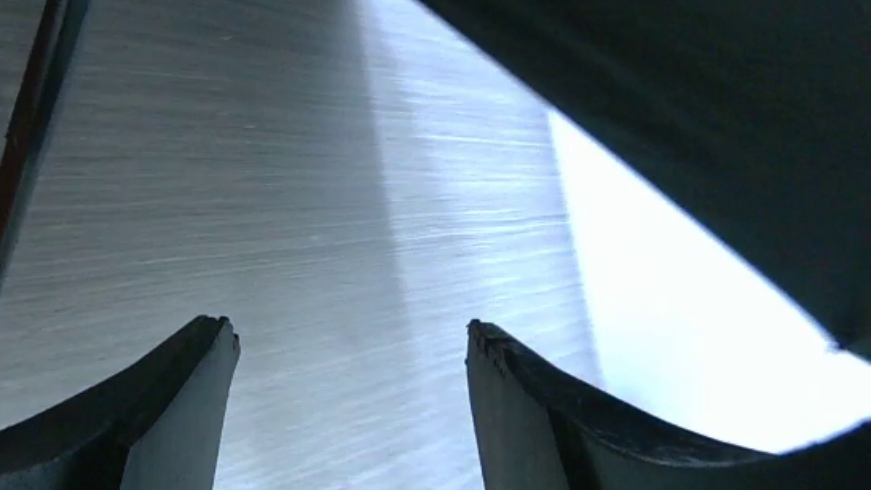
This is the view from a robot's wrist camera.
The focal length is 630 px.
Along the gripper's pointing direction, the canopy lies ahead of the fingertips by 23.5 cm.
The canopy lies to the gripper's right.
